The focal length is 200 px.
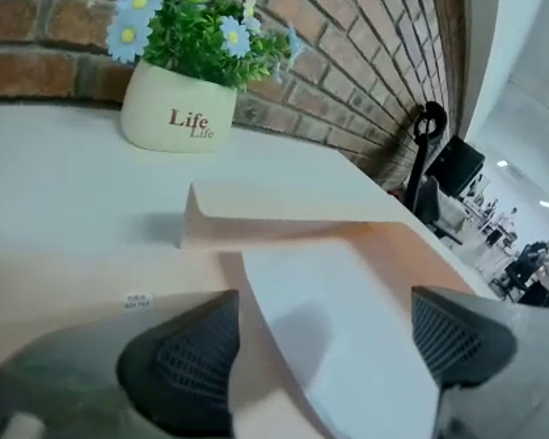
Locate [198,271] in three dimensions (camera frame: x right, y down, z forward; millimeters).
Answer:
(-48, 33, 126)

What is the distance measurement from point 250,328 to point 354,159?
2.136ft

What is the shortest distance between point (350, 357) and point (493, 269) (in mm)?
4219

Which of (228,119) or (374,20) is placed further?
(374,20)

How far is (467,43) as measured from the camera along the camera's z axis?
36.0cm

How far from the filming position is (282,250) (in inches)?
6.49

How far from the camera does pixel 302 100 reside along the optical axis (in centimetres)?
33.9

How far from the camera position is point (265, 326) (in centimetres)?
11.7

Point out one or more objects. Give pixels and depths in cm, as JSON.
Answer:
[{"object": "sheet", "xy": [347, 337], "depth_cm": 12.6}]

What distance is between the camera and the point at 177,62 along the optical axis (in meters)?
0.143

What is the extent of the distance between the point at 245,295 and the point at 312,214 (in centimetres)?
6.7

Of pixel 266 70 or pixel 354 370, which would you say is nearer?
pixel 354 370

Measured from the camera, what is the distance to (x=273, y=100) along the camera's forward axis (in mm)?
311

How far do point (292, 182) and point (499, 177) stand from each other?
173.72 inches

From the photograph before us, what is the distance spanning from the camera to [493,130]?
1.861 meters

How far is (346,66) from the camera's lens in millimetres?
314

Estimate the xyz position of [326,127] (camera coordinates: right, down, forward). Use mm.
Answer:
(122, -224, 436)
